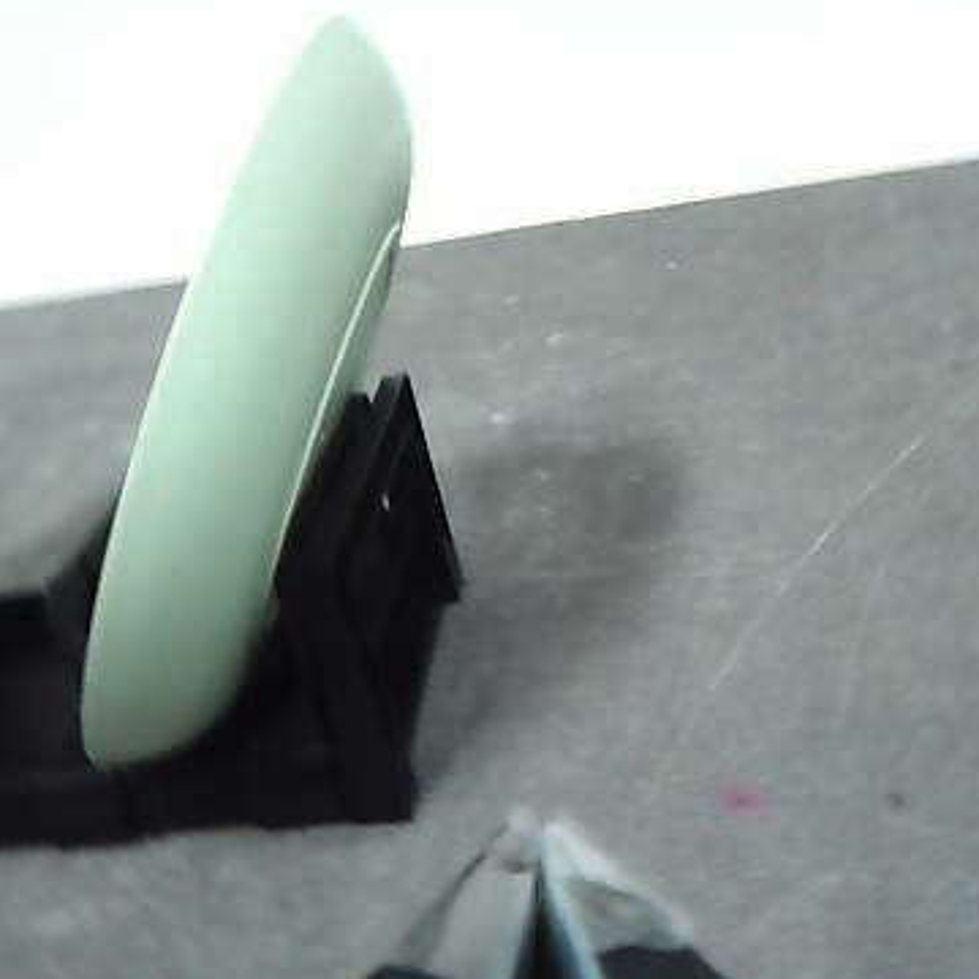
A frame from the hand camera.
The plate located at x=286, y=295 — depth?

25 centimeters

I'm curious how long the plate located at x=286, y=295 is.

18 centimeters

